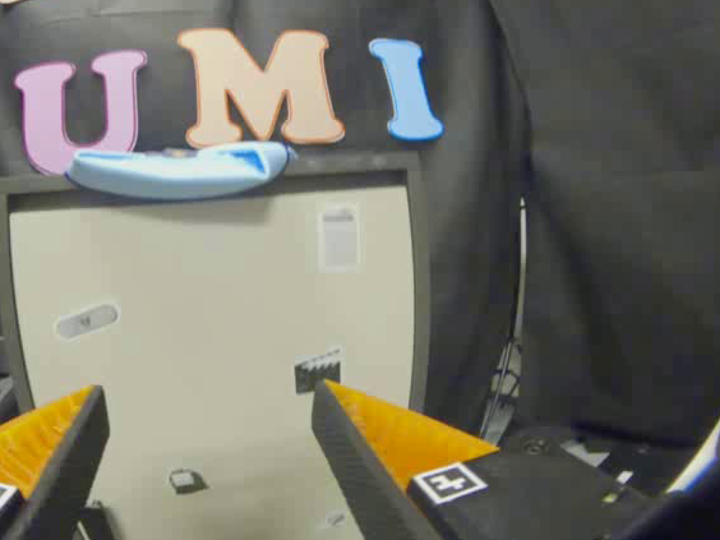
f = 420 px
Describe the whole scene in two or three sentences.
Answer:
A gripper with two dark jaws and orange inner parts reaches toward a pale panel with a dark frame and a few stickers on it. A light blue rounded object rests along the panel's top edge, below large colored cutout letters. Dark fabric hangs behind everything, with some clutter at the lower right.
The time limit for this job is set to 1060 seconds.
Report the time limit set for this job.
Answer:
The time limit for this job is 1060 seconds.
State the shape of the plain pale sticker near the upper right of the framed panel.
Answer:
Upright rectangle
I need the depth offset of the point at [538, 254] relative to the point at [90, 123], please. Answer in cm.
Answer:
44.7
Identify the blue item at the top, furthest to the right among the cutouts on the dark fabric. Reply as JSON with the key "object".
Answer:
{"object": "letter I"}
